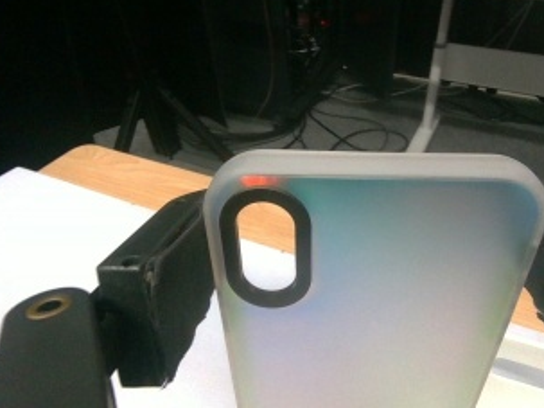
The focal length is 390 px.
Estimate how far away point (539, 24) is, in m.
1.589
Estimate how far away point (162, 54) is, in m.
1.396
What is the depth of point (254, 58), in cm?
146.2
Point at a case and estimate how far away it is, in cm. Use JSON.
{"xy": [374, 335], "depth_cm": 8.8}
